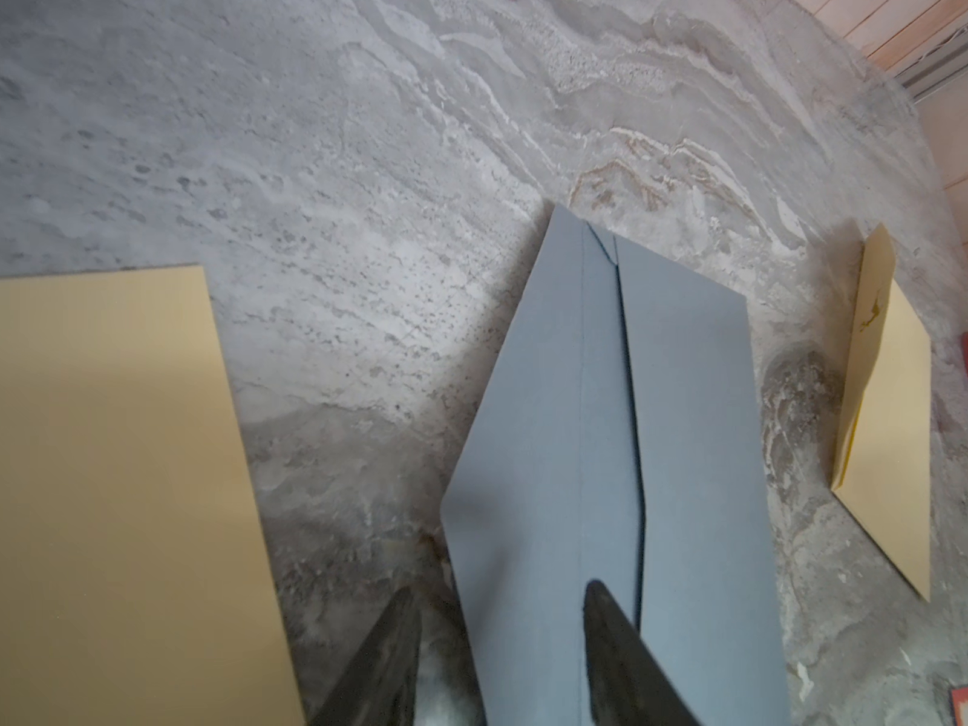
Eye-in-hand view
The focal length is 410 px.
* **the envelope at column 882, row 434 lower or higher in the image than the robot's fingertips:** Higher
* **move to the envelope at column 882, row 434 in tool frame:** Right: 24.4 cm / down: 6.4 cm / forward: 15.3 cm
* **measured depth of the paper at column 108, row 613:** 8.0 cm
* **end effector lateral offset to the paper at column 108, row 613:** Left: 7.8 cm
